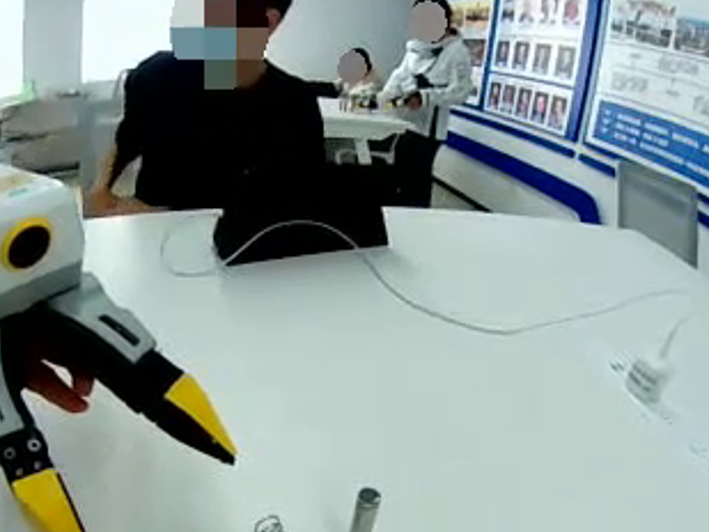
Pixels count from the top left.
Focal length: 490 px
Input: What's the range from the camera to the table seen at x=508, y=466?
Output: 31 cm
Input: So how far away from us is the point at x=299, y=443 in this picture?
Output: 31 cm
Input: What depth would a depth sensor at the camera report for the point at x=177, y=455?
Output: 28 cm
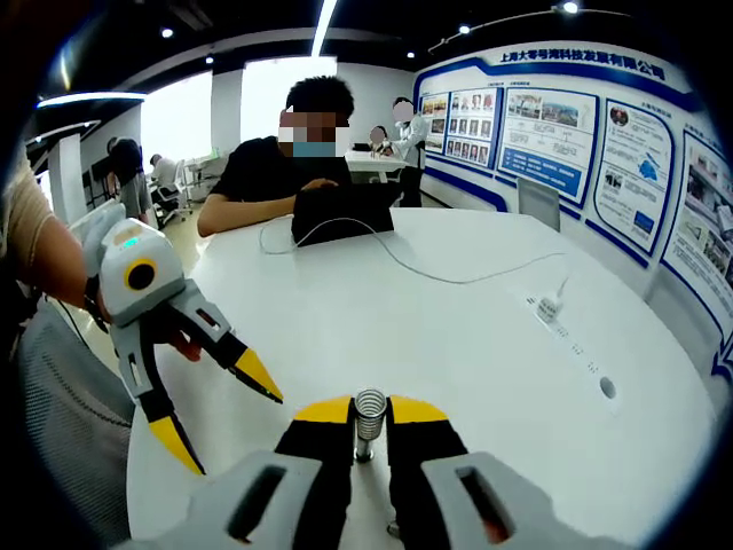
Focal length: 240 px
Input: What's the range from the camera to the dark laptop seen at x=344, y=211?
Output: 49 cm
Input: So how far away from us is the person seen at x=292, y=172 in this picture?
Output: 62 cm
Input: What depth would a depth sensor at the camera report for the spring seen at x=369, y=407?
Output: 11 cm
